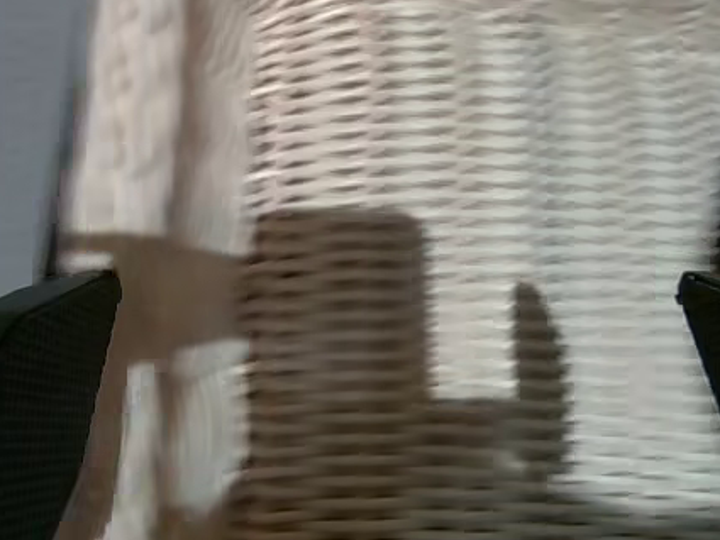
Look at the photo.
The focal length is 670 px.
Is the separation between pixel (382, 71) and the camera under 40 centimeters?
yes
At what distance from the camera does pixel (642, 393) appear?
18.3 centimeters
Pick the farther one: pixel (370, 156) or pixel (21, 308).
pixel (370, 156)
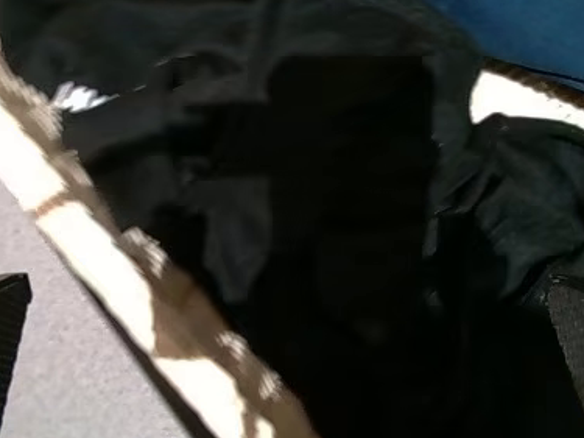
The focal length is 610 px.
Is the separation between pixel (53, 142) and the camera under 10 centimeters?
no
At what distance from the camera does pixel (10, 298) appear?
9.4 centimeters
Pick the farther one: pixel (44, 317) or pixel (16, 300).
pixel (44, 317)
